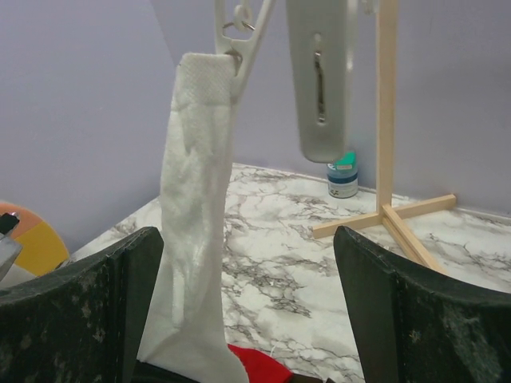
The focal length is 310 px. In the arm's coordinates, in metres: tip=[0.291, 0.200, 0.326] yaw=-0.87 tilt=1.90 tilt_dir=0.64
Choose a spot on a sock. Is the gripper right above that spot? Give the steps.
Sock: pixel (196, 224)
Going straight down, the gripper lands: below the image
Offset right in the image: about -0.031 m
Offset up in the image: about 0.026 m
Image right, in the arm's axes = (cos(yaw), sin(yaw)) = (cos(-0.87), sin(-0.87)) = (0.645, -0.764)
Image up, in the arm's axes = (-sin(yaw), cos(yaw)) = (0.764, 0.645)
Move = offset right * image right + offset up * image up = -0.031 * (0.645, -0.764) + 0.026 * (0.764, 0.645) = (0.000, 0.040) m
Target = tip + move = (0.291, 0.200) + (0.000, 0.040) = (0.291, 0.240) m
Length of the move = sqrt(0.000^2 + 0.040^2) = 0.040 m
Lined up (within 0.02 m)? 0.040 >= 0.02, so no
